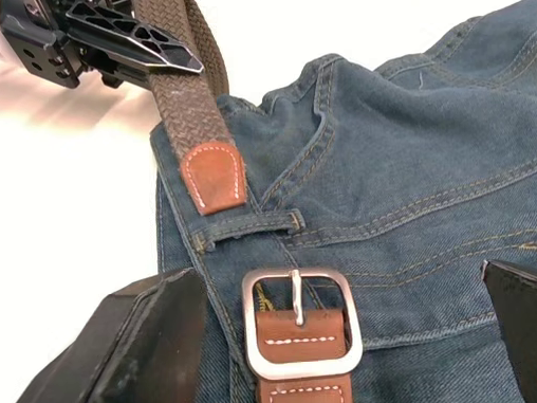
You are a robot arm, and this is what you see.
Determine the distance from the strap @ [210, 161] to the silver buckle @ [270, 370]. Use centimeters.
~11.6 cm
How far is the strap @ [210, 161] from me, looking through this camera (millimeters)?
~204 mm
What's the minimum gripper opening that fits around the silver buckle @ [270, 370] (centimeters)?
~3.8 cm
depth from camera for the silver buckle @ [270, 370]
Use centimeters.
~12.8 cm
